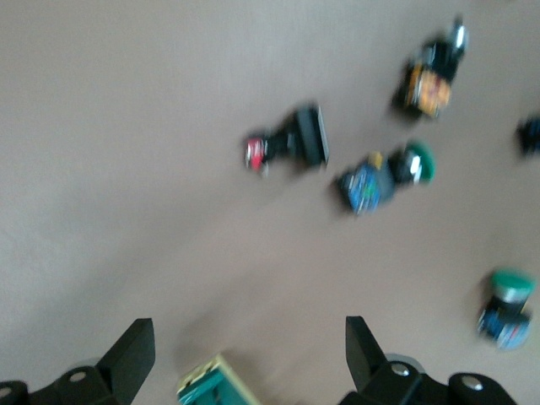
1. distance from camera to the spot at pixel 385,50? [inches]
Approximately 11 in.
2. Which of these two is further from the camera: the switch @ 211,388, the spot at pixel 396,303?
The spot at pixel 396,303 sits farther back.
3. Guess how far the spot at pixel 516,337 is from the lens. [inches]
13 in.
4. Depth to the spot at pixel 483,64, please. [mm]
Close to 299 mm.
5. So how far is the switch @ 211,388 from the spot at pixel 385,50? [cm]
Roughly 33 cm in a straight line.
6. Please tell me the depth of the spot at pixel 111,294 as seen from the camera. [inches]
Approximately 11 in.
